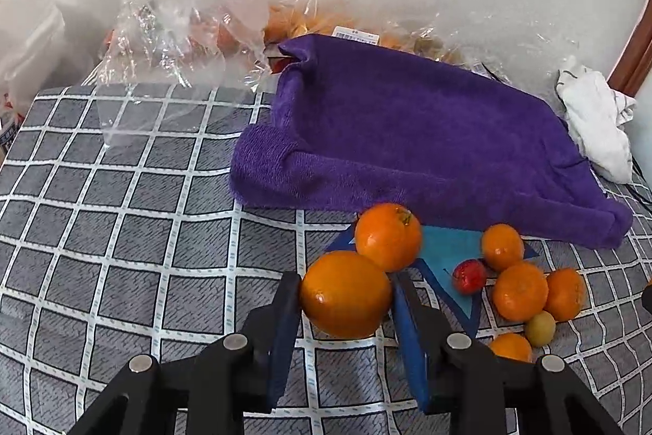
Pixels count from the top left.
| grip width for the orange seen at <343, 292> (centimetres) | 3 |
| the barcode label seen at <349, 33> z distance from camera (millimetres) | 362 |
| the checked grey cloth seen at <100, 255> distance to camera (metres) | 0.16 |
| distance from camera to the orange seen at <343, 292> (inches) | 4 |
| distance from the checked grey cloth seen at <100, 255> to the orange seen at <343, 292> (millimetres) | 163 |
